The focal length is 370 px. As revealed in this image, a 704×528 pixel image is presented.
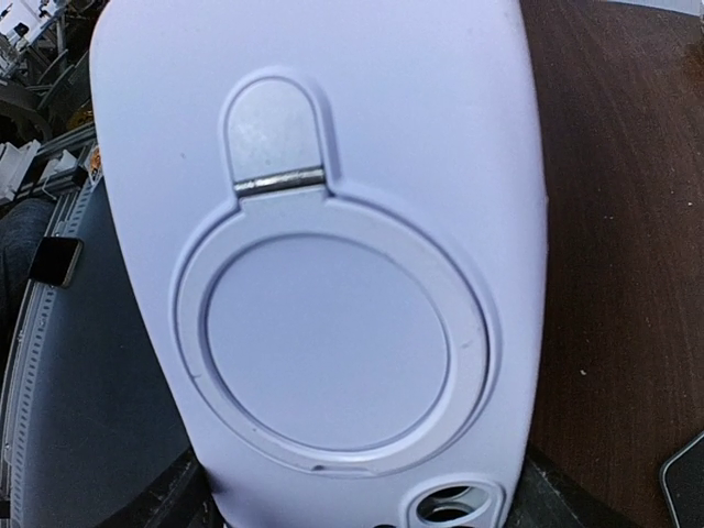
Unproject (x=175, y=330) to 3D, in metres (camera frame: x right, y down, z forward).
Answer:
(-0.035, 0.013, 0.065)

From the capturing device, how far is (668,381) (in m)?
0.202

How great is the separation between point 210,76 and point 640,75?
477 mm

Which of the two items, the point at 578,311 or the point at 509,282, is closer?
the point at 509,282

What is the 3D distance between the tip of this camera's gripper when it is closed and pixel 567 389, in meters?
0.202

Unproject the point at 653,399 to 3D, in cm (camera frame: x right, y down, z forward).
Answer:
(21.8, 10.2, 20.1)

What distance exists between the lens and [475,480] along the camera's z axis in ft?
0.217

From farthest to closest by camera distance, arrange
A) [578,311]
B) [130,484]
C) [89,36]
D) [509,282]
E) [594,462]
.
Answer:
[89,36] → [130,484] → [578,311] → [594,462] → [509,282]

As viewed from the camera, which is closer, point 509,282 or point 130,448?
point 509,282

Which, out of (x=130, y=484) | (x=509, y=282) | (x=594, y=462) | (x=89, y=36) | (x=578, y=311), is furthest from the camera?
(x=89, y=36)

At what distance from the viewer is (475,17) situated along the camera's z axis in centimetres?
4.5

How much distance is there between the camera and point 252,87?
52 mm

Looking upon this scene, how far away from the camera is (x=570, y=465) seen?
203mm

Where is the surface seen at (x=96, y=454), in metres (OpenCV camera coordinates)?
(-0.277, 0.206, 0.293)

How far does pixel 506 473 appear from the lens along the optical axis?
0.218 ft

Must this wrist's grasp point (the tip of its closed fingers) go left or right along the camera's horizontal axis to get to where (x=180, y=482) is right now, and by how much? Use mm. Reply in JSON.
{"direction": "left", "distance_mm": 43}

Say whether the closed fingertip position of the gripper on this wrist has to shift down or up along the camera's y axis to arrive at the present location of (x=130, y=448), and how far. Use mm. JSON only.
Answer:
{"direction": "down", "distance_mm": 128}

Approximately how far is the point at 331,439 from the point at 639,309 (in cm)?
27.6

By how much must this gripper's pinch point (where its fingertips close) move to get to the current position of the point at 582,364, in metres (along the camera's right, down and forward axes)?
(0.161, 0.020, 0.137)

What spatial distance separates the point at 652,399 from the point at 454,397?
0.257 metres

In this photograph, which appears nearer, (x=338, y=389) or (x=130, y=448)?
(x=338, y=389)

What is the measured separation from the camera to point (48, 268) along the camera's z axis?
1.370 feet

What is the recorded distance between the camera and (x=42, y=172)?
591 mm

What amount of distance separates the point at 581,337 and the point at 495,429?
22.3cm

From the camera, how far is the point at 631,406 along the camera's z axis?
20.5cm

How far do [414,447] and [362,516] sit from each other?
0.026 metres
